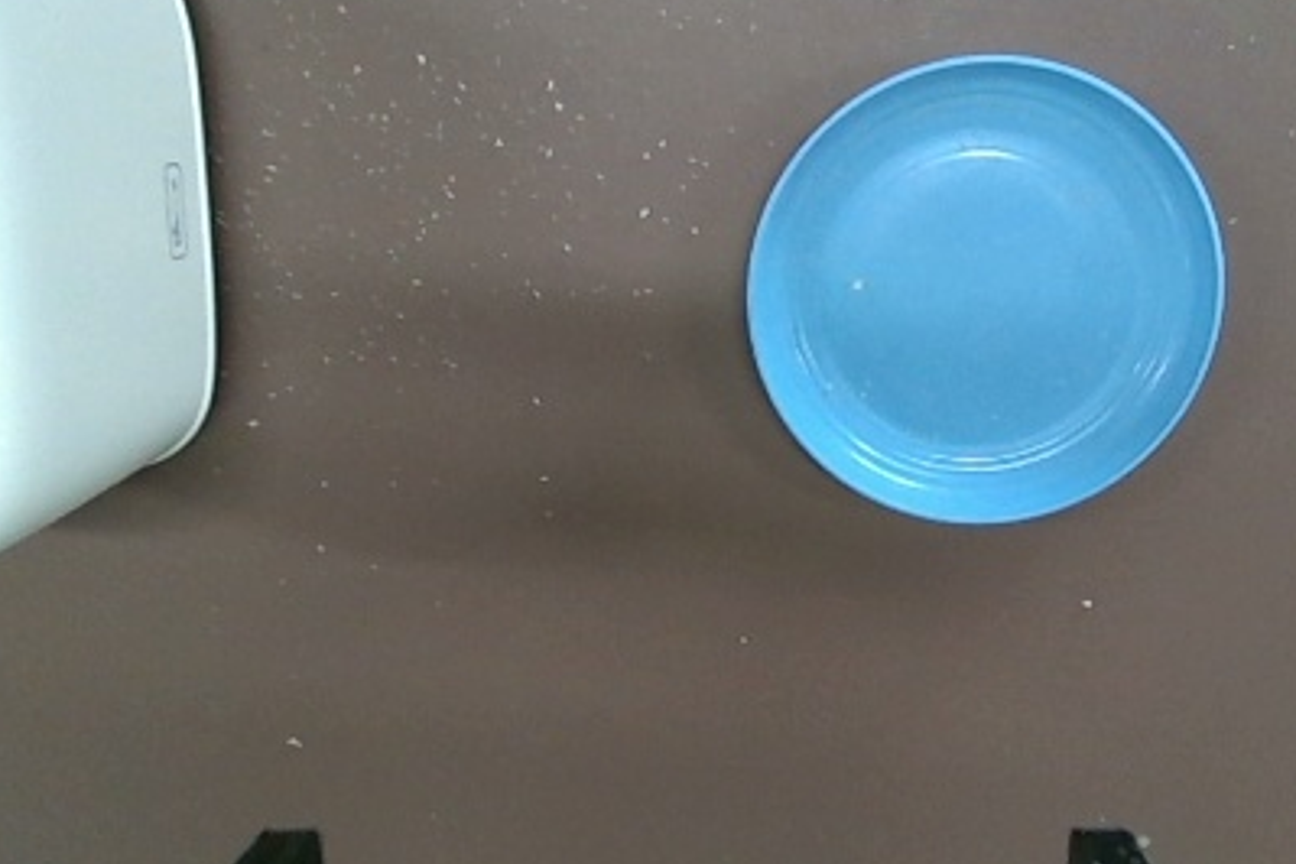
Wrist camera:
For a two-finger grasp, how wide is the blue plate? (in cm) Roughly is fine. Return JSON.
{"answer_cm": 20}
